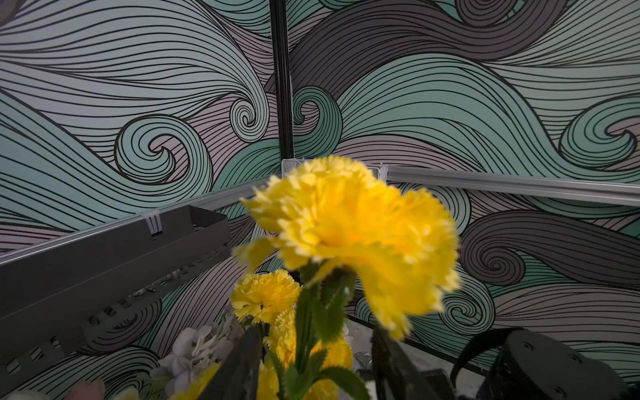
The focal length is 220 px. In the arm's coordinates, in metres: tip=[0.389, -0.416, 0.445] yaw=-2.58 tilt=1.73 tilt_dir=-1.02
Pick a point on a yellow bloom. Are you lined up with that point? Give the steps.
Yellow bloom: pixel (265, 293)
Spot straight below the gripper: (316, 337)
Gap right in the picture ~ -0.054 m
Gap up in the picture ~ 0.112 m
Picture right, in the arm's axes = (cos(yaw), sin(yaw)) = (cos(-2.58), sin(-2.58)) = (-0.846, -0.533)
Picture up, in the arm's axes = (-sin(yaw), cos(yaw)) = (0.533, -0.846)
Move = gap right * picture right + gap up * picture up = -0.054 * (-0.846, -0.533) + 0.112 * (0.533, -0.846) = (0.105, -0.066) m
Goal = tip + move = (0.389, -0.416) + (0.105, -0.066) = (0.494, -0.482) m
Length of the move = sqrt(0.105**2 + (-0.066)**2) = 0.124 m
Lined up (within 0.02 m)? 0.124 >= 0.02, so no
